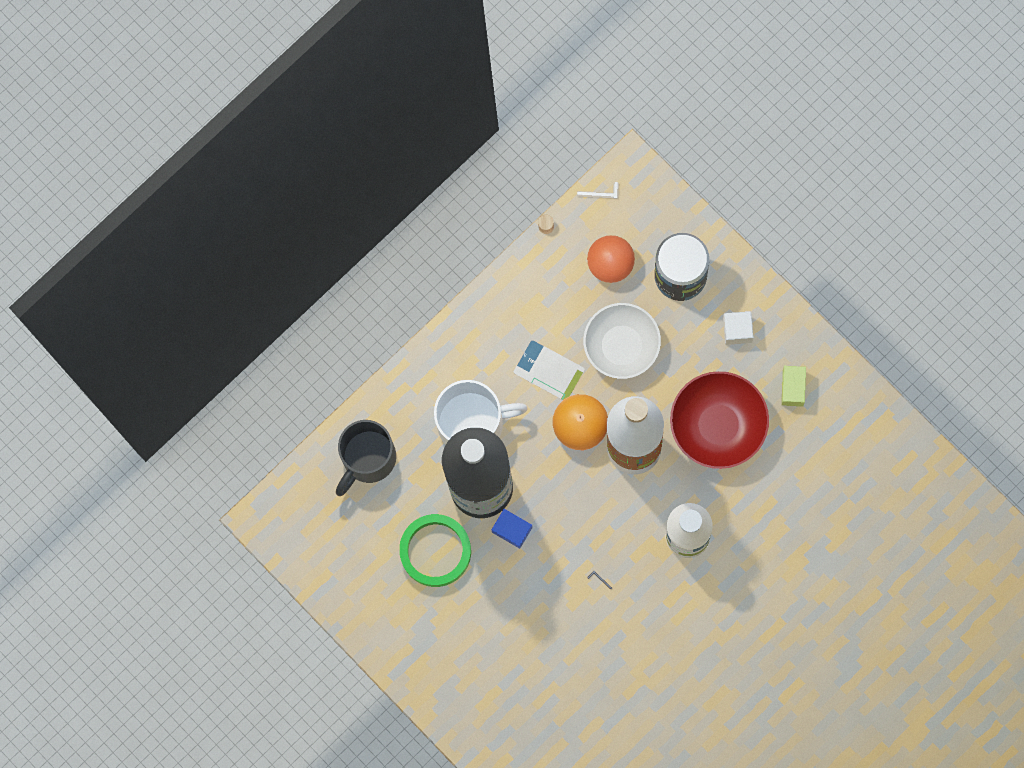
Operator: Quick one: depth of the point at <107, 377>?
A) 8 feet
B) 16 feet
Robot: B
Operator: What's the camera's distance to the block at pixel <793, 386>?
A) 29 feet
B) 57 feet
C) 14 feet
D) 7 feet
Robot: C
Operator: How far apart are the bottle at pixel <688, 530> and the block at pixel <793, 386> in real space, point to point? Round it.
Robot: 1 foot.
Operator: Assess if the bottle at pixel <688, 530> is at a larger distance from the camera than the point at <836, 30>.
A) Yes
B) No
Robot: B
